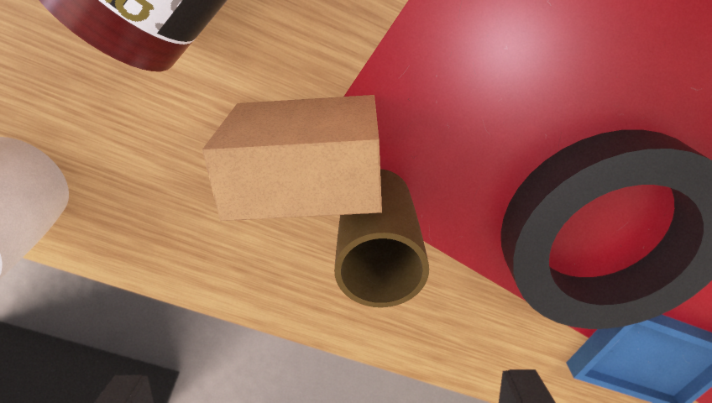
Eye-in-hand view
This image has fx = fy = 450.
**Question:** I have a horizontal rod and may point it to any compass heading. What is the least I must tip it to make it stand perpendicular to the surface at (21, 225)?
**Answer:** 1 degree.

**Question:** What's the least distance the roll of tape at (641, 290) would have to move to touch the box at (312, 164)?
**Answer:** 78 mm.

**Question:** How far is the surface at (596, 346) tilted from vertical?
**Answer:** 0 degrees.

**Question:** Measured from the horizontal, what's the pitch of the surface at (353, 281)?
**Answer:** 90 degrees.

